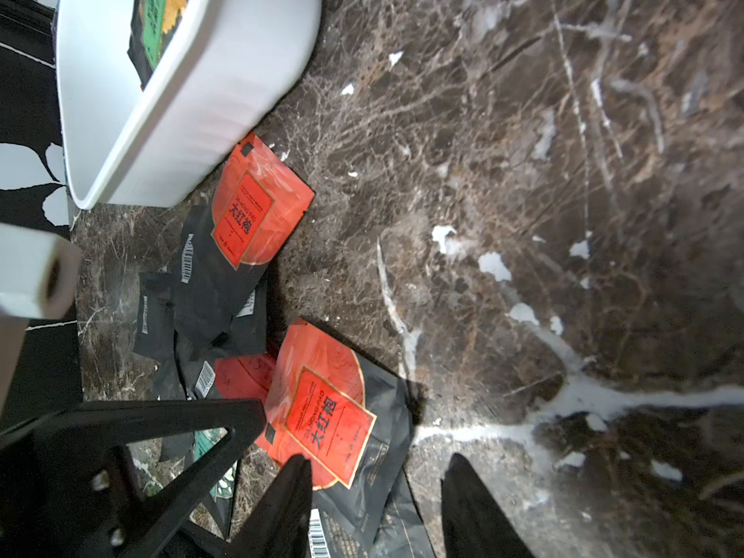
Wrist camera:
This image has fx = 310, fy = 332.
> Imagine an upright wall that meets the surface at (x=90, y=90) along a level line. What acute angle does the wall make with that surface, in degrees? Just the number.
19
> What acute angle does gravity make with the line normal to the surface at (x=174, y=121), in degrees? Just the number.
79
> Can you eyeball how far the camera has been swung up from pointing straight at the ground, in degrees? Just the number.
36
